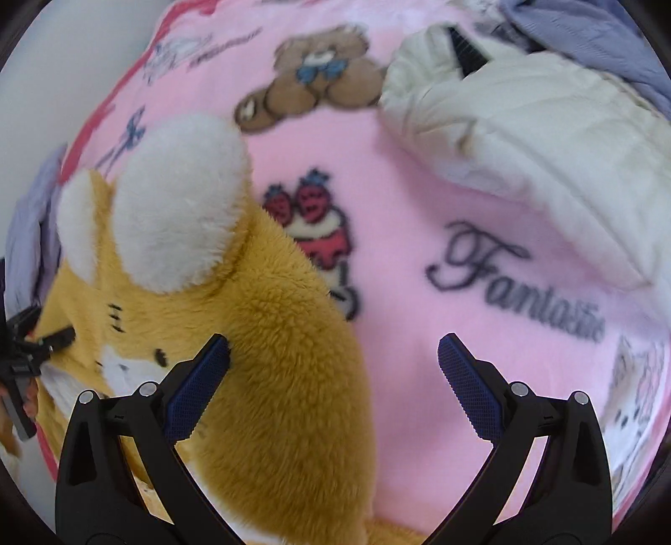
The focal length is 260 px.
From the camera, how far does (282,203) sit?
0.181 m

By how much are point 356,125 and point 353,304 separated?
0.142m

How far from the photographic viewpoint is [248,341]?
10.6 cm

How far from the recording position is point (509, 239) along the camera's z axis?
14.1 cm

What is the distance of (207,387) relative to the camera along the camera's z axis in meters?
0.086

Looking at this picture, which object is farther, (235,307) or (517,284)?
(517,284)

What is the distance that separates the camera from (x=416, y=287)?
148mm

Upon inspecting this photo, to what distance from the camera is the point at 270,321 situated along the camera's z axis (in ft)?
0.350

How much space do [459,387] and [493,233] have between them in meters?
0.103

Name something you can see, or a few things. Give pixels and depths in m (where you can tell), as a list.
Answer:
- grey-blue garment (587, 37)
- cream padded jacket (524, 138): 0.083 m
- pink blanket (419, 293): 0.147 m

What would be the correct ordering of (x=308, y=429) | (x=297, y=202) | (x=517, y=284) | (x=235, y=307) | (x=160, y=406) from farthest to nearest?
(x=297, y=202)
(x=517, y=284)
(x=235, y=307)
(x=308, y=429)
(x=160, y=406)

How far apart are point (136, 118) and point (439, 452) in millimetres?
605

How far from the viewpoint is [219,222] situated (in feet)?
0.315

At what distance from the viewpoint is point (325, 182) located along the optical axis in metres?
0.179

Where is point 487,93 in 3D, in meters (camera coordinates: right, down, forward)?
(0.077, -0.086, 0.090)

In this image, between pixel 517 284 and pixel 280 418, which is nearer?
pixel 280 418

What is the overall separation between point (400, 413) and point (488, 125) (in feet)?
0.530

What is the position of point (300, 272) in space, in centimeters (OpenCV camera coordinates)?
(-1.5, 0.3, 11.9)
